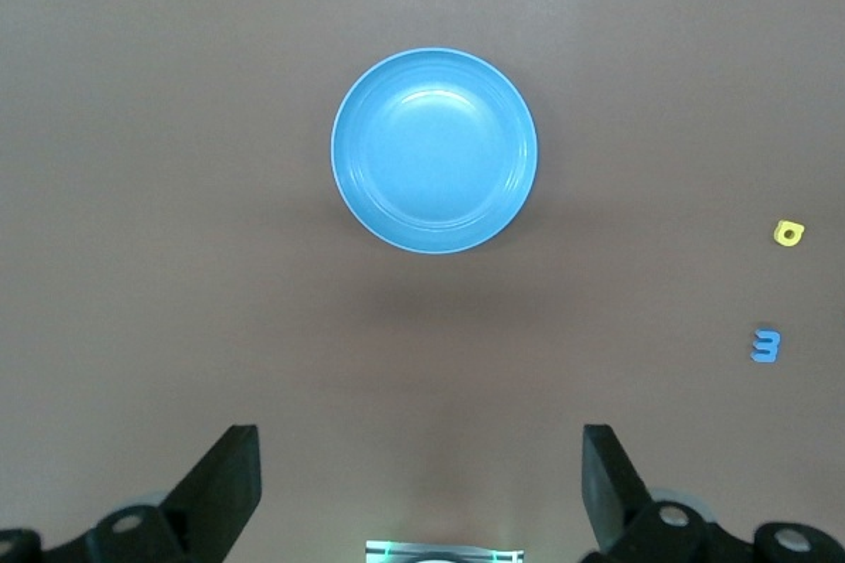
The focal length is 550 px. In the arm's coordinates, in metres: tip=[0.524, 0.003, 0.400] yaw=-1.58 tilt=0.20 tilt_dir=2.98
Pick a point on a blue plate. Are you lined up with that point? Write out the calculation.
Blue plate: pixel (435, 142)
Going straight down, the gripper lands at: (458, 180)
Gap right in the image ≈ -0.021 m
Gap up in the image ≈ 0.039 m
Image right, in the arm's axes = (cos(yaw), sin(yaw)) = (cos(-1.58), sin(-1.58)) = (-0.009, -1.000)
Image up, in the arm's axes = (-sin(yaw), cos(yaw)) = (1.000, -0.009)
Move = gap right * image right + gap up * image up = -0.021 * (-0.009, -1.000) + 0.039 * (1.000, -0.009) = (0.039, 0.021) m
Goal = tip + move = (0.524, 0.003) + (0.039, 0.021) = (0.563, 0.024) m
Distance to move = sqrt(0.039^2 + 0.021^2) = 0.044 m
Lined up (within 0.02 m)? 0.044 >= 0.02, so no
